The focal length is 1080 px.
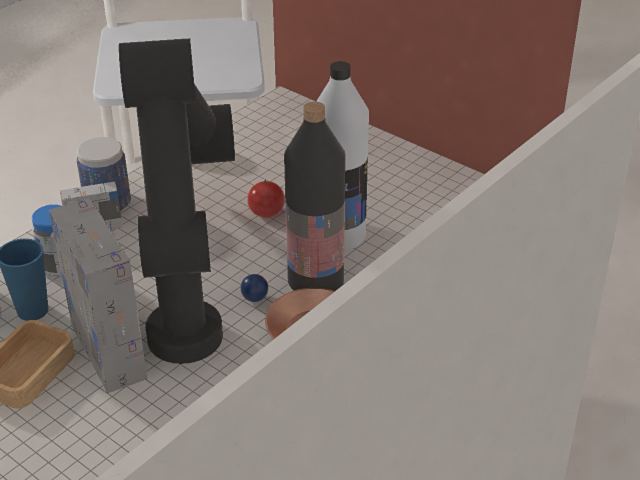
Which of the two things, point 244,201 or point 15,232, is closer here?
point 244,201

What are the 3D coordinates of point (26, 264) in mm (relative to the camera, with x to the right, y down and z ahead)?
(-419, 35, 1536)

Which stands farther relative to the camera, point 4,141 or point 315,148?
point 4,141

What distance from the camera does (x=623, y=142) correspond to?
165.8 centimetres

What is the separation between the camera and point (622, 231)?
3.02 metres

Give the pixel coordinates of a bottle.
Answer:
(315,204)

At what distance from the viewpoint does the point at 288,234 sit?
5.267 feet

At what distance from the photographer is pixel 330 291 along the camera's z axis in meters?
1.63

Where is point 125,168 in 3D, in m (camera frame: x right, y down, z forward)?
(-0.325, -0.119, 1.796)

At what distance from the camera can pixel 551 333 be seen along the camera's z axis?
1758 mm

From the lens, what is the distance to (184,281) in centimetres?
147.0

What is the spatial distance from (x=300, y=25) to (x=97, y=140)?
0.48 meters

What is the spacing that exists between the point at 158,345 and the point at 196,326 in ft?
0.20

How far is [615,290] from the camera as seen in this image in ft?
9.26

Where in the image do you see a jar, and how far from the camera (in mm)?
(104,166), 1758 mm

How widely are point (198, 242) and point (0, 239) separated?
1741 mm

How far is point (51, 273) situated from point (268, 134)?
0.53m

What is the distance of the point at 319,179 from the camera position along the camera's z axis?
59.59 inches

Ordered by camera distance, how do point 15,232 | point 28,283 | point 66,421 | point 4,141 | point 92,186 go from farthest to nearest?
point 4,141 > point 15,232 > point 92,186 > point 28,283 > point 66,421
